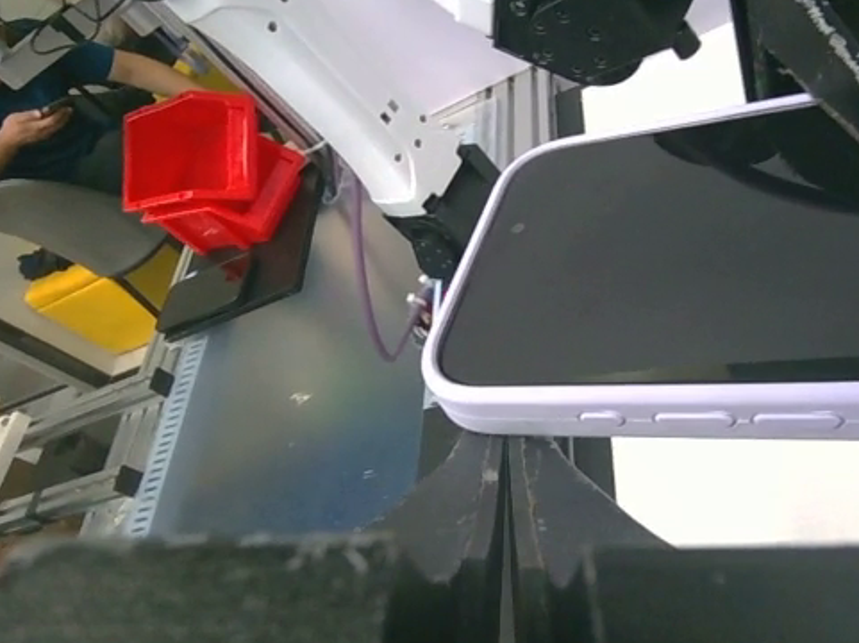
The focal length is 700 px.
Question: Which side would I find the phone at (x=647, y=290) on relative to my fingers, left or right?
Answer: The side of the gripper that the phone at (x=647, y=290) is on is the right.

